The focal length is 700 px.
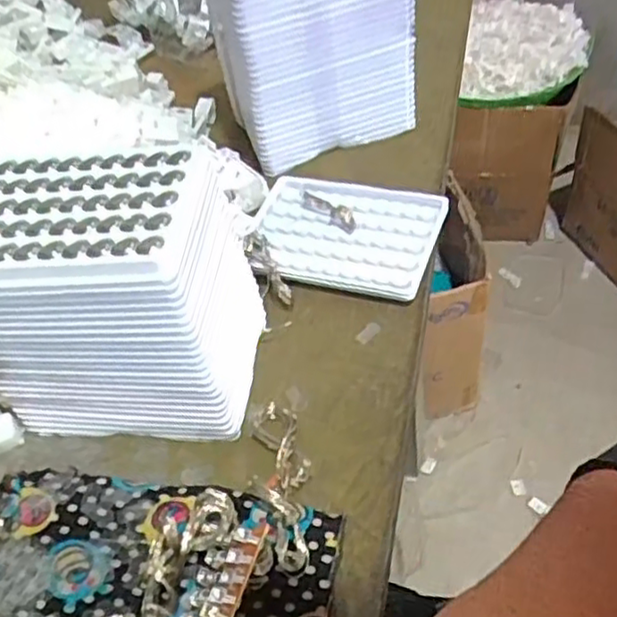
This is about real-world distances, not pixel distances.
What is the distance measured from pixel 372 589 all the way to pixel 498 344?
0.995 meters

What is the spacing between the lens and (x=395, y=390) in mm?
401

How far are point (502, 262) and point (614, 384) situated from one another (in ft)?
1.163

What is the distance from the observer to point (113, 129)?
0.522m

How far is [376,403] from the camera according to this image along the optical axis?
1.302ft

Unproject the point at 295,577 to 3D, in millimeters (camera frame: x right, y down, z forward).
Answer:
(-6, 129, 329)

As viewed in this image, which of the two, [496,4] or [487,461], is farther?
[496,4]

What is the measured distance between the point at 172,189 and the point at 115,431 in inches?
5.86

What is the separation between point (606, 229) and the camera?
3.979ft

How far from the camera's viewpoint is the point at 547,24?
1342mm

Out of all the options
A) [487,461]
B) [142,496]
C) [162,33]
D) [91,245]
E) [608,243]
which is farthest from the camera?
[608,243]

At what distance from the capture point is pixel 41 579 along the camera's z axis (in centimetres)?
34.8

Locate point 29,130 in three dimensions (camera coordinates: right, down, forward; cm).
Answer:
(-18.4, -11.7, 48.7)

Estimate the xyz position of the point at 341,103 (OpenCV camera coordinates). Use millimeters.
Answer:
(26, -155, 541)

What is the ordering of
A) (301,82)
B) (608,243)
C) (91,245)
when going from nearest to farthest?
(91,245), (301,82), (608,243)

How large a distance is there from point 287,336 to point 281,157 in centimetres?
17.3

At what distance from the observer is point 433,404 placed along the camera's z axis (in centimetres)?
115.4

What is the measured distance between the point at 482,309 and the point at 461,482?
29.6cm

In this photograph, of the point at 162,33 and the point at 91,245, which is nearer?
the point at 91,245

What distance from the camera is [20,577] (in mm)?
350

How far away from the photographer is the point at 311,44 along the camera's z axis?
50.4cm

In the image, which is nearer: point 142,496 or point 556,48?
point 142,496

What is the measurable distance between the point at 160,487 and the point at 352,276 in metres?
0.178
